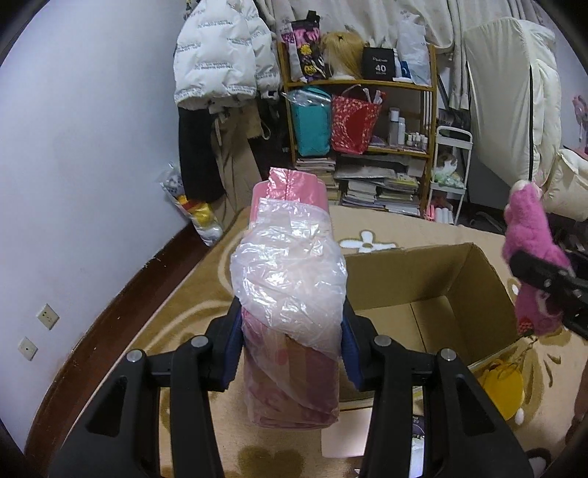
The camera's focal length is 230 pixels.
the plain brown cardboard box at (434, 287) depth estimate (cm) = 27.3
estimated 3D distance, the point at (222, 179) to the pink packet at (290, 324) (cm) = 106.2
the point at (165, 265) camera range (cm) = 111.2
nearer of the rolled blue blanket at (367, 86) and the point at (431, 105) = no rolled blue blanket visible
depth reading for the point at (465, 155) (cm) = 98.6
